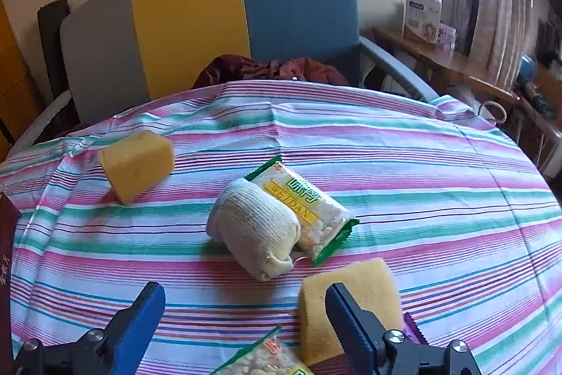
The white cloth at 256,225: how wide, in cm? 5 centimeters
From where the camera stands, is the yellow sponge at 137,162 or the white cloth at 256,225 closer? The white cloth
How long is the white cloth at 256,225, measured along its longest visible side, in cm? 8 centimeters
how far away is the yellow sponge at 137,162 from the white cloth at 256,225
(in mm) 144 millimeters
